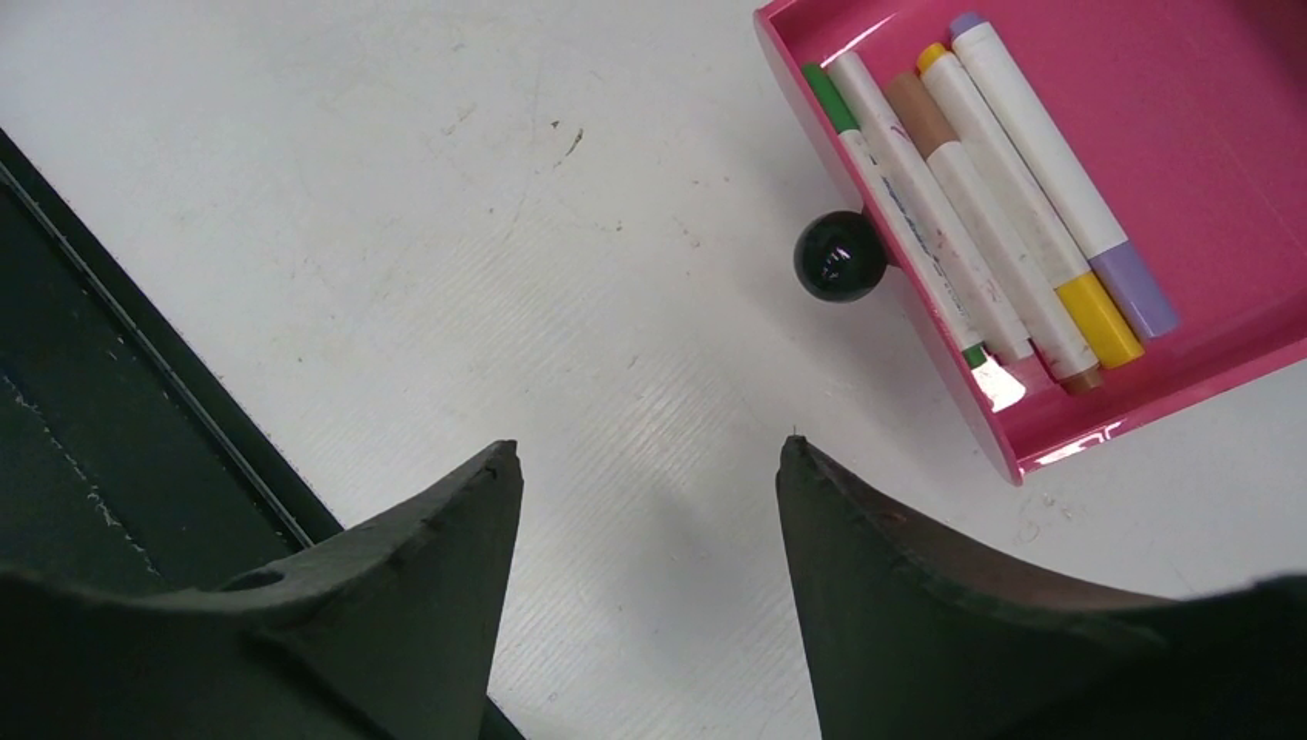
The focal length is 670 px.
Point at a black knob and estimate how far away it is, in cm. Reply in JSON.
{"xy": [842, 261], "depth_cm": 21.4}
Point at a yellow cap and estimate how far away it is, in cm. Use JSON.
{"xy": [1087, 301], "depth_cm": 20.7}
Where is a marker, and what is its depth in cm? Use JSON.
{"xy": [950, 85], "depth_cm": 22.2}
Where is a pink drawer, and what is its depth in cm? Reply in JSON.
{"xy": [1169, 80], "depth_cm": 21.1}
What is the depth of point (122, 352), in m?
0.374
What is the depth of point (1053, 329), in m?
0.209
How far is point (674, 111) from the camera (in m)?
0.362
